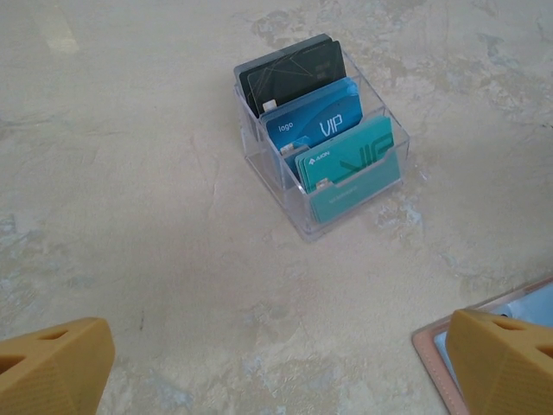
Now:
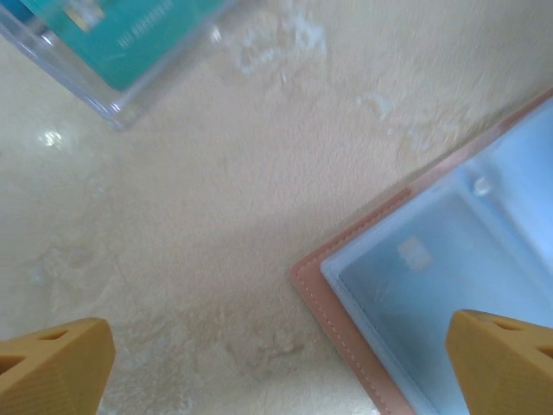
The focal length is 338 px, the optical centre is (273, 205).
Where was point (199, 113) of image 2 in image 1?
[354, 244]
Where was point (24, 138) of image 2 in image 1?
[248, 234]
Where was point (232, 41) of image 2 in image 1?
[373, 210]
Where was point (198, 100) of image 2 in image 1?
[354, 236]
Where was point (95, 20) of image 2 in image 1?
[324, 188]
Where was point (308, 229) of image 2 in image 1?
[415, 320]
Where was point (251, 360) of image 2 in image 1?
[382, 395]
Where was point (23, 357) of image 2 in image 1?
on the gripper
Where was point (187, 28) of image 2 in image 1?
[357, 200]
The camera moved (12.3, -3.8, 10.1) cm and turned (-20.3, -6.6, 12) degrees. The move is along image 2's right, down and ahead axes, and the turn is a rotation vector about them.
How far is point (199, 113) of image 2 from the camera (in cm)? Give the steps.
Match in image 1: (354, 244)
Lens distortion: small
Corrected for the turn = (354, 244) rotated by (20.3, 6.6, -12) degrees = (394, 99)
Parallax in x = 394 - 199 = 195 px
Pixels from centre = 394 - 273 = 121 px
Depth = (focal length * move right - pixels from centre * move ahead) / parallax = (338 * 12.3 - 121 * 10.1) / 195 = (4157.4 - 1222.1) / 195 = 2935.3 / 195 = 15.1 cm
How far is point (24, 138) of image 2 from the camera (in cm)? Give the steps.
Match in image 1: (248, 234)
Lens distortion: small
Corrected for the turn = (248, 234) rotated by (20.3, 6.6, -12) degrees = (281, 113)
Parallax in x = 281 - 24 = 257 px
Pixels from centre = 281 - 273 = 8 px
Depth = (focal length * move right - pixels from centre * move ahead) / parallax = (338 * 12.3 - 8 * 10.1) / 257 = (4157.4 - 80.8) / 257 = 4076.6 / 257 = 15.9 cm
